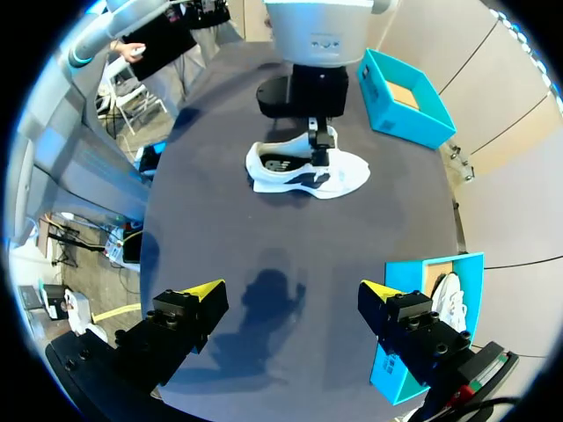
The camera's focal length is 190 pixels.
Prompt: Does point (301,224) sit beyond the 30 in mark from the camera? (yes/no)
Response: no

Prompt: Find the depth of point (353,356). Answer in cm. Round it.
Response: 36 cm from the camera.

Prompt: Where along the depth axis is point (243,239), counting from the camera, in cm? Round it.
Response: Close to 40 cm.

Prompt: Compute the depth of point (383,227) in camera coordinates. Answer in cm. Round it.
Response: Point (383,227) sits about 44 cm away.

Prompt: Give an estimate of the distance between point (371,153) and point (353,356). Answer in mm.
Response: Approximately 567 mm.

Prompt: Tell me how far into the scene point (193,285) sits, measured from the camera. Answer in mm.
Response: I'd say 367 mm.

